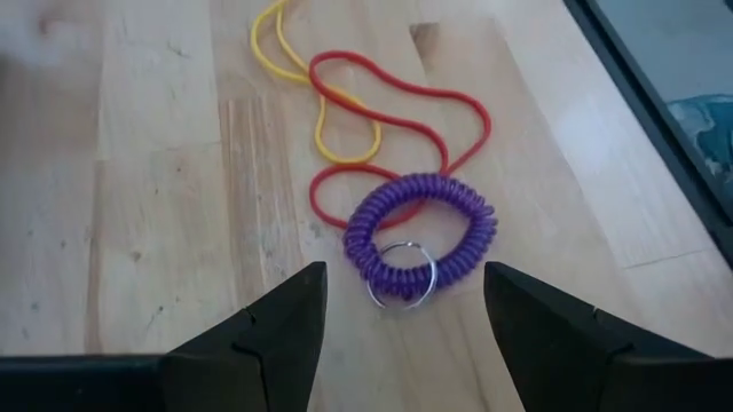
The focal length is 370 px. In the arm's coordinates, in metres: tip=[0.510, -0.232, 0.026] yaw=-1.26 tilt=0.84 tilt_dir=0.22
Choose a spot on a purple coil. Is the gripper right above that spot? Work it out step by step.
Purple coil: at (420, 234)
Where the gripper would land: (395, 288)
Error right in the picture ≈ 0.011 m
Error up in the picture ≈ 0.023 m
Picture right, in the arm's axes = (cos(yaw), sin(yaw)) = (cos(-1.26), sin(-1.26)) = (0.306, -0.952)
Picture up, in the arm's axes = (-sin(yaw), cos(yaw)) = (0.952, 0.306)
Move = error right * picture right + error up * picture up = 0.011 * (0.306, -0.952) + 0.023 * (0.952, 0.306) = (0.025, -0.003) m
Goal = tip + move = (0.510, -0.232) + (0.025, -0.003) = (0.535, -0.235) m
Distance to move = sqrt(0.025^2 + (-0.003)^2) = 0.025 m
Lined up (within 0.02 m)? 0.025 >= 0.02, so no
